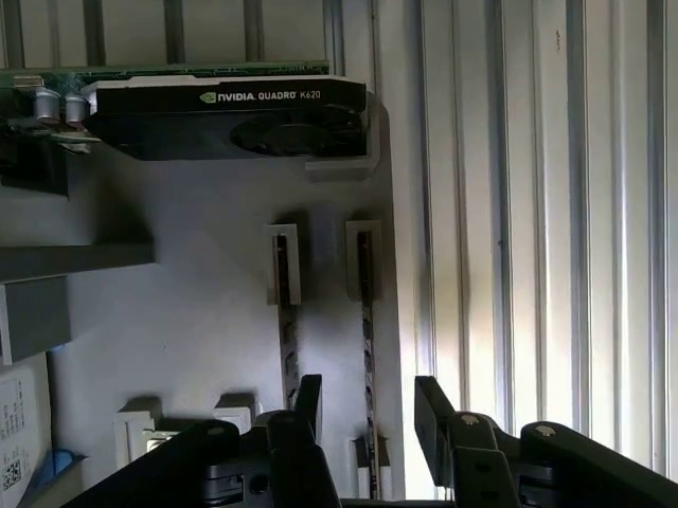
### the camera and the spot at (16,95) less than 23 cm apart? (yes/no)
yes

